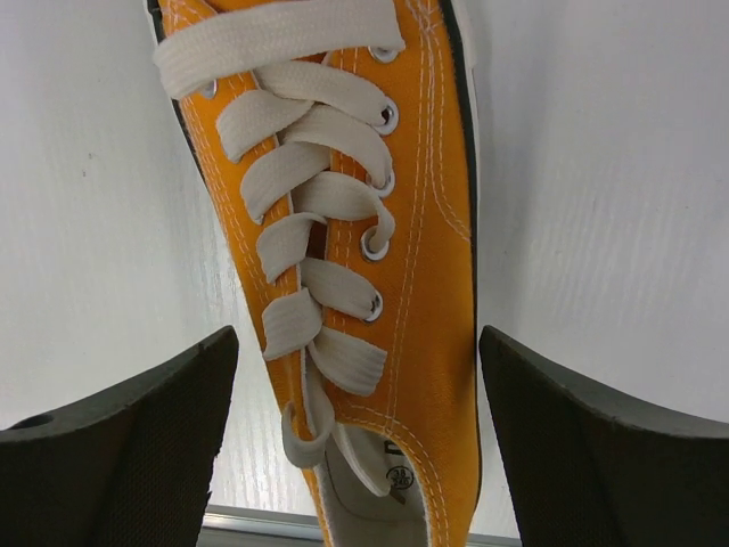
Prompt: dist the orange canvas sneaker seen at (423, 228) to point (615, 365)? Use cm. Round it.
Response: 11 cm

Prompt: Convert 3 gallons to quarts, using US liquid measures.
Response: Three US gallons equal 12 US quarts.

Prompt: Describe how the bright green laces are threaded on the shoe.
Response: The laces are off-white, not green; they criss-cross.

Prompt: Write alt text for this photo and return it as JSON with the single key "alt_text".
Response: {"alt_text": "An orange canvas shoe with off-white laces lies on a pale surface between two dark gripper fingers."}

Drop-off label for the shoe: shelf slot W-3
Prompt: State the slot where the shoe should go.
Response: The shoe should go in shelf slot W-3.

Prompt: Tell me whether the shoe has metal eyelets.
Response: Yes, the shoe has silvery metal eyelets.

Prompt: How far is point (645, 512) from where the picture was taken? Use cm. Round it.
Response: 6 cm

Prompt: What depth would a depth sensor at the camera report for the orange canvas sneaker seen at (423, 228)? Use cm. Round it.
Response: 12 cm

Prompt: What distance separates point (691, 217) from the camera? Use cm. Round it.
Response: 15 cm

